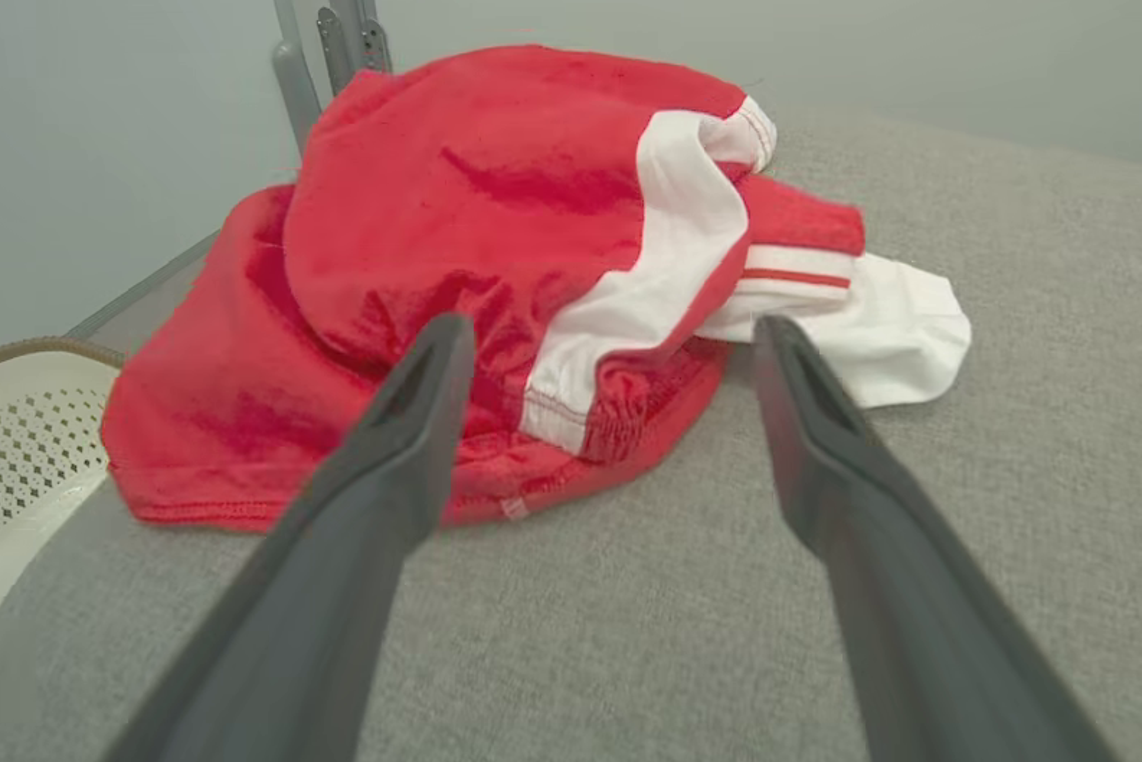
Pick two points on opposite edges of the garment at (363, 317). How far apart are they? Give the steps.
Real size ≈ 25.7 cm
Edge pixels: (114, 390), (798, 191)
Size in pixels = √((798 - 114)² + (390 - 191)²) = 712 px
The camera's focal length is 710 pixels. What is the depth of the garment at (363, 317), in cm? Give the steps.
Distance from the camera = focal length × real size / size in pixels = 710 × 25.7 / 712 = 25.6 cm
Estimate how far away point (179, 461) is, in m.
0.229
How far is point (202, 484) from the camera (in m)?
0.222
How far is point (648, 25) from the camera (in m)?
0.726
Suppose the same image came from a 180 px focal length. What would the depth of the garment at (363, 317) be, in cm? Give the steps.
Distance from the camera = focal length × real size / size in pixels = 180 × 25.7 / 712 = 6.5 cm
